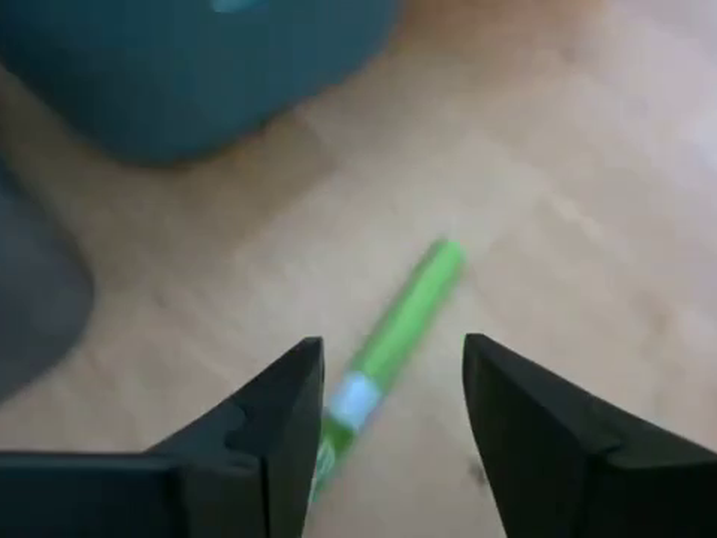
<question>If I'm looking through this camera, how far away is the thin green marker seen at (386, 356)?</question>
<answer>5.3 inches</answer>
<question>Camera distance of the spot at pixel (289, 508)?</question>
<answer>2.8 inches</answer>
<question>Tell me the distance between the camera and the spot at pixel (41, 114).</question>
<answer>6.4 inches</answer>
